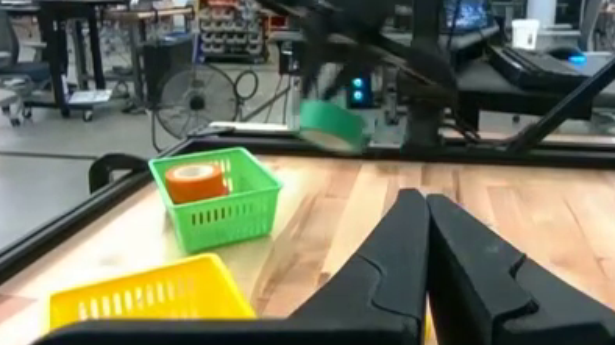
the basket seen at column 223, row 220 gripper-relative location = left by 16 cm / down by 19 cm / forward by 32 cm
